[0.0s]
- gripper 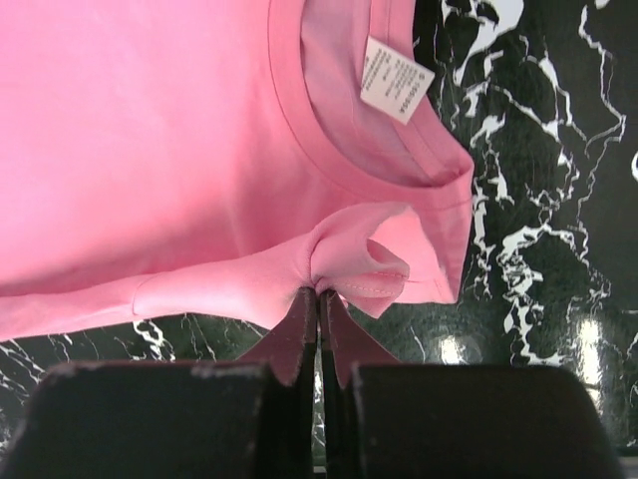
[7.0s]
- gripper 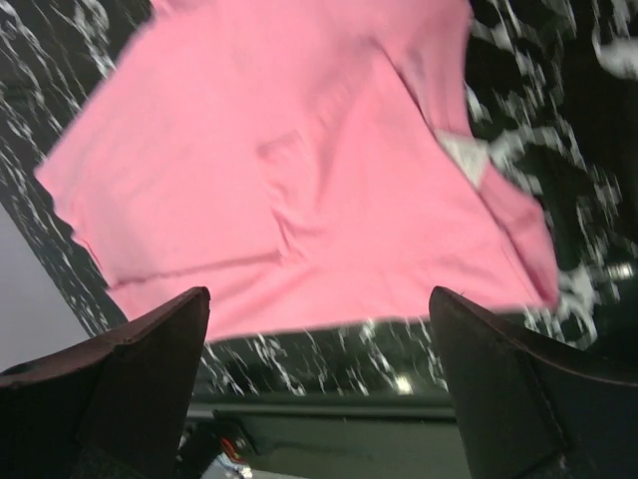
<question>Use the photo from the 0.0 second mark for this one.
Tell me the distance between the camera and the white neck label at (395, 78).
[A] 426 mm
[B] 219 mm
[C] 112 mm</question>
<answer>B</answer>
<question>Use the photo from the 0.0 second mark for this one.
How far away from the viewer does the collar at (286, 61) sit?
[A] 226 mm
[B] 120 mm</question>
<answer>A</answer>
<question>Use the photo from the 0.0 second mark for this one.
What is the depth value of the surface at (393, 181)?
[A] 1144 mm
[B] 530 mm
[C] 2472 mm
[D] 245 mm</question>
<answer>D</answer>
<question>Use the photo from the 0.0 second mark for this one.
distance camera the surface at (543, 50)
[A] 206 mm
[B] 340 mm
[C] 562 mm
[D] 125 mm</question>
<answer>A</answer>
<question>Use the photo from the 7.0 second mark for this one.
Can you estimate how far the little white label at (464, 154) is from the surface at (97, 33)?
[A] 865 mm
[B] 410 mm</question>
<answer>B</answer>
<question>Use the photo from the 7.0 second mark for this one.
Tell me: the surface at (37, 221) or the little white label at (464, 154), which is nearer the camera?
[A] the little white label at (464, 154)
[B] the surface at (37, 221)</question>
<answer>A</answer>
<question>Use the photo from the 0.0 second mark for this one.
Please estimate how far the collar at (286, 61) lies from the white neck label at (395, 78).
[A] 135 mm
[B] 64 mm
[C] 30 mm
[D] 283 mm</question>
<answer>B</answer>
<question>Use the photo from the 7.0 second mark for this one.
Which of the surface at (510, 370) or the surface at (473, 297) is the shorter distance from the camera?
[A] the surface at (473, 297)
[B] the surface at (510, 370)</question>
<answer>B</answer>
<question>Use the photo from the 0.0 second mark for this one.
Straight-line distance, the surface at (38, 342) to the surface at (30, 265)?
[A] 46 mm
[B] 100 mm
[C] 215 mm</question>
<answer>B</answer>
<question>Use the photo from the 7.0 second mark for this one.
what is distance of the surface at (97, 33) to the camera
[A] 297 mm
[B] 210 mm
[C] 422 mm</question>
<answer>C</answer>
